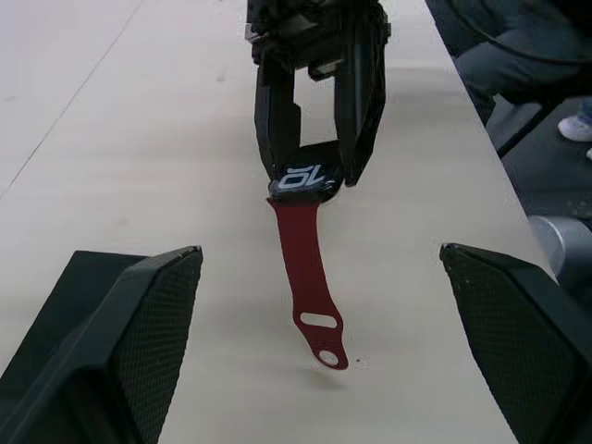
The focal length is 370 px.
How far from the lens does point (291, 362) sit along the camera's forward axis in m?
0.18

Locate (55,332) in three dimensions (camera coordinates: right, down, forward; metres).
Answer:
(-0.130, 0.063, 0.208)

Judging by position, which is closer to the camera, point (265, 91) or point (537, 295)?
point (537, 295)

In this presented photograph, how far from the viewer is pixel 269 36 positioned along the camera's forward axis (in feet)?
0.58

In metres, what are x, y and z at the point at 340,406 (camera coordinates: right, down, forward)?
(0.028, 0.089, 0.173)

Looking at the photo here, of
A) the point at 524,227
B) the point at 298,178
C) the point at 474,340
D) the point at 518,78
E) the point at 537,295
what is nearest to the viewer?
the point at 537,295

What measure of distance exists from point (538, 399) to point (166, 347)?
0.07 metres

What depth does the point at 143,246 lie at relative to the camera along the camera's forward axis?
249 mm

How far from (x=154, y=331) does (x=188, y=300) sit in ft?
0.07

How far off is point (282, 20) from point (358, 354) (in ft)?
0.56

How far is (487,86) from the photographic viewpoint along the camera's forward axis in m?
0.88

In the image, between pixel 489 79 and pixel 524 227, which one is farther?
pixel 489 79

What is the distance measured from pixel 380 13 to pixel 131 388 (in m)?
0.18

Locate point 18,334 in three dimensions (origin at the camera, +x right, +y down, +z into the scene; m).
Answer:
(-0.155, 0.066, 0.213)

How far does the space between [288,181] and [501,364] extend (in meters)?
0.11

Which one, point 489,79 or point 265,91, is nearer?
point 265,91

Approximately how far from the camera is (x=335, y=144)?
6.28 inches

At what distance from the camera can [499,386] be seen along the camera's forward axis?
0.08m

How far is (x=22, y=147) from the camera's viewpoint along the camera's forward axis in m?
0.33

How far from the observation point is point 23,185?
0.975ft

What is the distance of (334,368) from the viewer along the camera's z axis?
18.2 centimetres

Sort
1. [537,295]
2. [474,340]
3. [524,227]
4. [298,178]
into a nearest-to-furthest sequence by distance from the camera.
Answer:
[537,295] < [474,340] < [298,178] < [524,227]

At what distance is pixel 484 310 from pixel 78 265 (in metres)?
0.24
